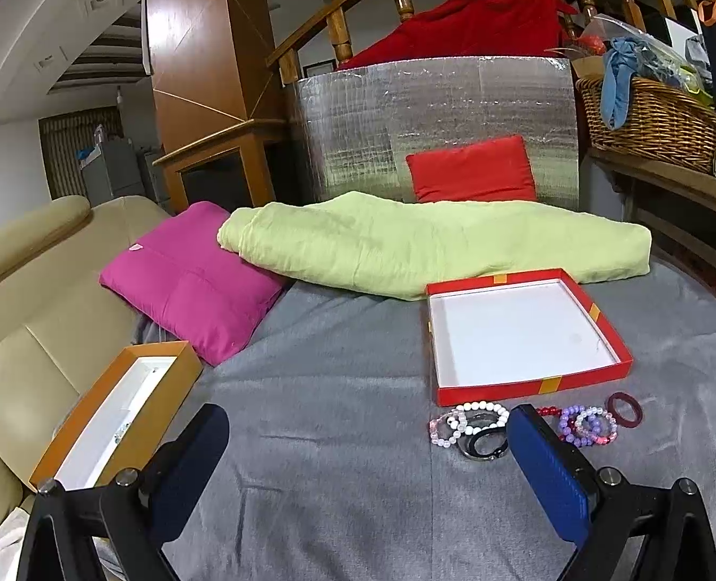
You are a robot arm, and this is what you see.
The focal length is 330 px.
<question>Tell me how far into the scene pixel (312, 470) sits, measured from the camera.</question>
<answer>0.313m</answer>
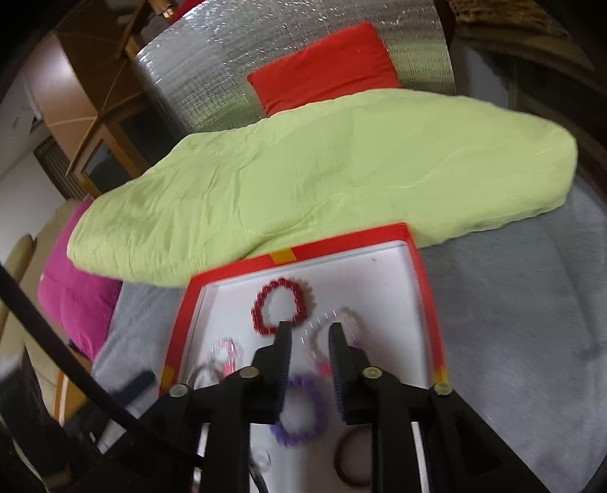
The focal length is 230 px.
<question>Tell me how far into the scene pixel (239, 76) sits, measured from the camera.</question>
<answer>0.540m</answer>
